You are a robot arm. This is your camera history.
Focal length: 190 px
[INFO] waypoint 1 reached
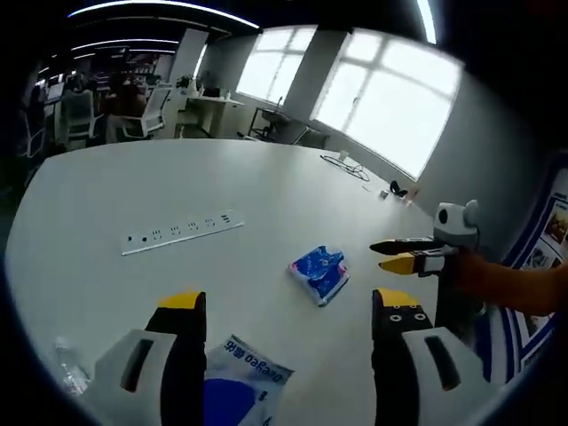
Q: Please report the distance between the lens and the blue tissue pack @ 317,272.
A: 0.355 m.
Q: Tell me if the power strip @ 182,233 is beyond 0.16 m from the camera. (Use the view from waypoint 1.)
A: Yes.
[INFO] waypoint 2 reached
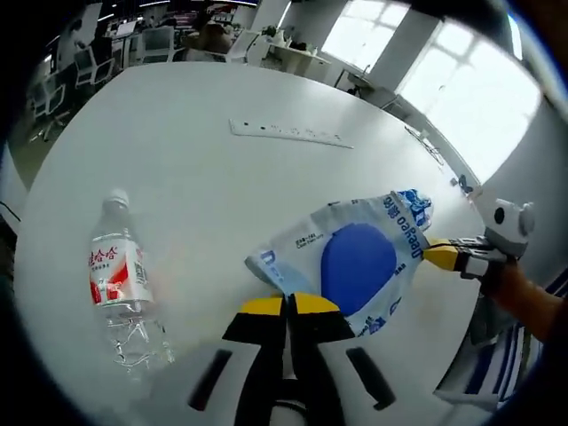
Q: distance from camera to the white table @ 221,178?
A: 0.236 m.
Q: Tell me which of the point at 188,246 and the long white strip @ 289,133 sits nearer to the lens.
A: The point at 188,246.
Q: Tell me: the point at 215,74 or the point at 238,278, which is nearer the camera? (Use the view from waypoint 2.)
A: The point at 238,278.
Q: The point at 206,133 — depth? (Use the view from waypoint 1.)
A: 3.270 m.
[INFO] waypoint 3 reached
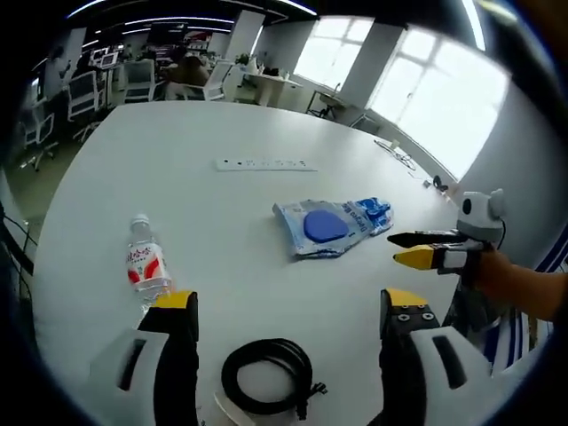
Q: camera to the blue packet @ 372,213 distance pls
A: 0.433 m.
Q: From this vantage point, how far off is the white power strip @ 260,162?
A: 0.475 m.
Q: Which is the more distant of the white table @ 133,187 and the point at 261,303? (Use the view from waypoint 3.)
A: The white table @ 133,187.
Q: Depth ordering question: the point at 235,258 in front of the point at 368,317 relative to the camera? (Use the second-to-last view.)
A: No.
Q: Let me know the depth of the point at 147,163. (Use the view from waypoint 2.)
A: 0.203 m.
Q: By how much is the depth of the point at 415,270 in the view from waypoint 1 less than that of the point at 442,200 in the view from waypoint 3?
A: 0.827 m.
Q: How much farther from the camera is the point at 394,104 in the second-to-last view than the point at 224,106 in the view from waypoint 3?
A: 1.004 m.
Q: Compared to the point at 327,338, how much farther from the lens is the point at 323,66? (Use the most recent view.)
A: 2.721 m.
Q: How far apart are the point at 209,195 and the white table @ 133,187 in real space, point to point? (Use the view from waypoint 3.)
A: 0.170 m.
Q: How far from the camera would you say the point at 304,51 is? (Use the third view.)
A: 3.257 m.
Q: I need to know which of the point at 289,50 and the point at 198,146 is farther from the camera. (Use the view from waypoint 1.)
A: The point at 289,50.
